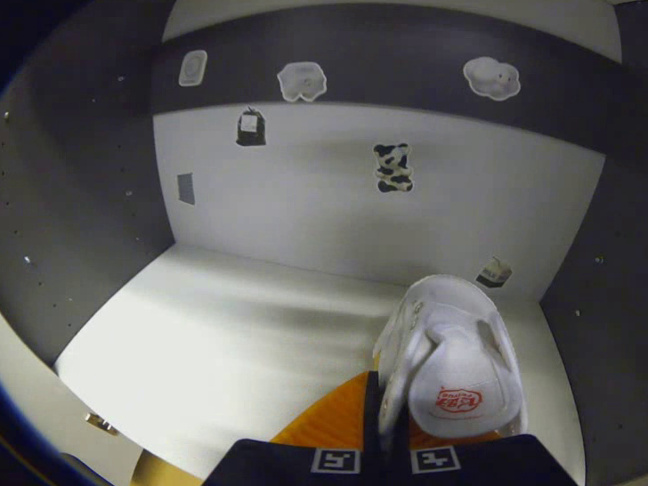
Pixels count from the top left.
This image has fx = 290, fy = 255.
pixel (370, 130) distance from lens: 22.5 cm
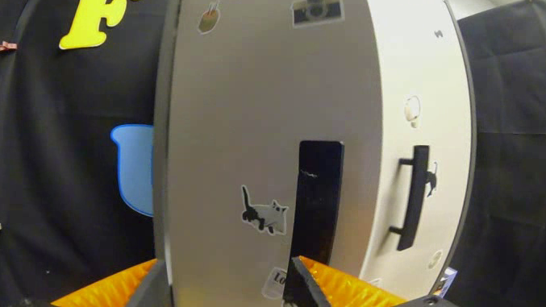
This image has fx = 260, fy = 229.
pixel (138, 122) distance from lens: 69.1 cm
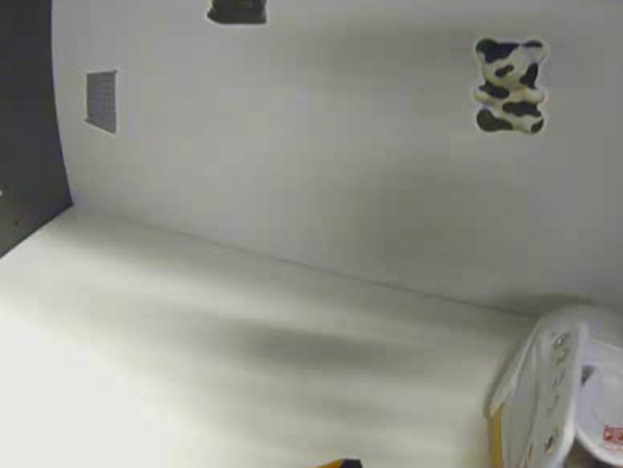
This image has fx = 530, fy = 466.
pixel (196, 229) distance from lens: 33.2 cm
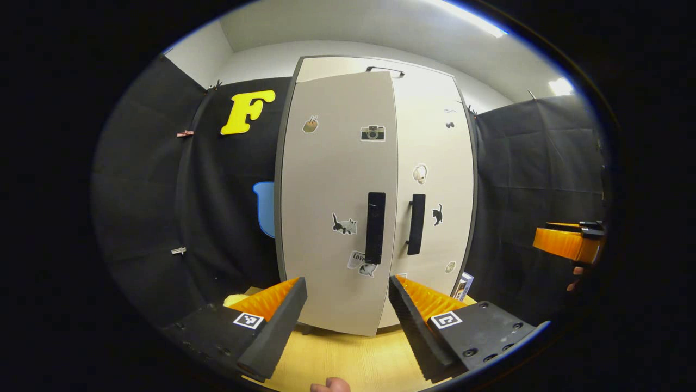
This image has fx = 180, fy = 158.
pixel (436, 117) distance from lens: 33.3 cm
